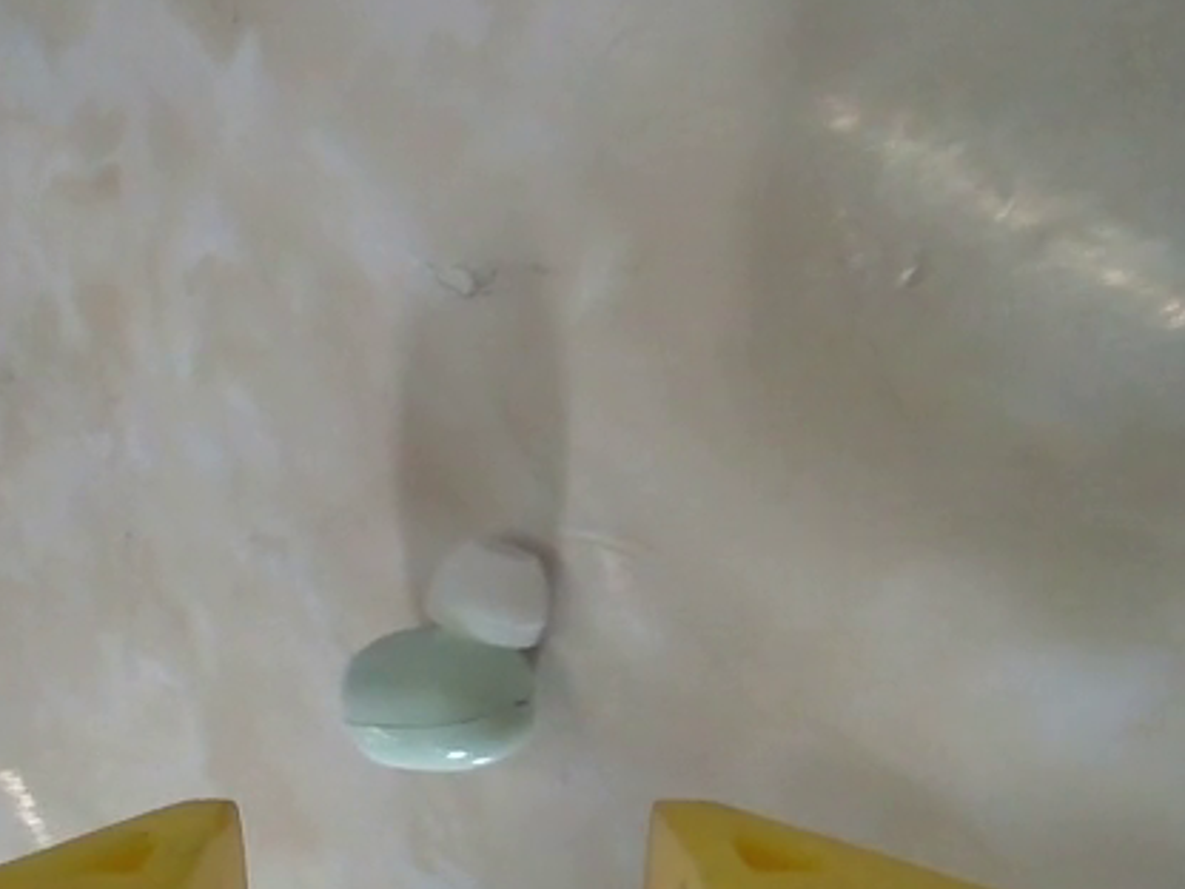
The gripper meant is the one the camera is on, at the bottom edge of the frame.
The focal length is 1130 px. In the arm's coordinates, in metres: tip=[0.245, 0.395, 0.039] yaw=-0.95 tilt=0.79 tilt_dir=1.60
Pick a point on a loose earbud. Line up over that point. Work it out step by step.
Loose earbud: at (445, 685)
Going straight down, the gripper lands at: (617, 770)
Gap right in the picture ≈ -0.016 m
Gap up in the picture ≈ 0.007 m
Picture right, in the arm's axes = (cos(yaw), sin(yaw)) = (cos(-0.95), sin(-0.95)) = (0.582, -0.813)
Picture up, in the arm's axes = (-sin(yaw), cos(yaw)) = (0.813, 0.582)
Move = gap right · picture right + gap up · picture up = -0.016 · (0.582, -0.813) + 0.007 · (0.813, 0.582) = (-0.004, 0.017) m
Goal = tip + move = (0.245, 0.395) + (-0.004, 0.017) = (0.241, 0.412) m
Length of the move = √((-0.004)² + 0.017²) = 0.017 m
Lined up already (within 0.02 m)? 0.017 < 0.02, so yes
